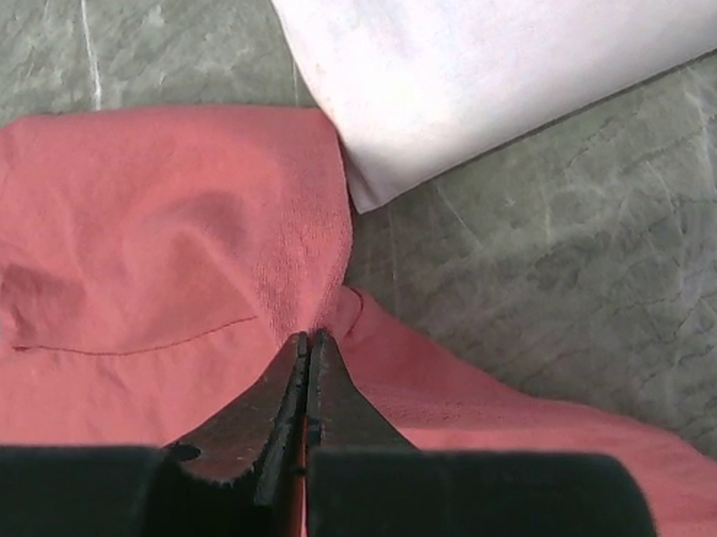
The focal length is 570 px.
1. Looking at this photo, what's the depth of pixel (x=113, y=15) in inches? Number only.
9.3
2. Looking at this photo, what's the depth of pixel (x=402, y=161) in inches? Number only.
7.3
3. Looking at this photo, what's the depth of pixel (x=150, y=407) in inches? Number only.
10.0
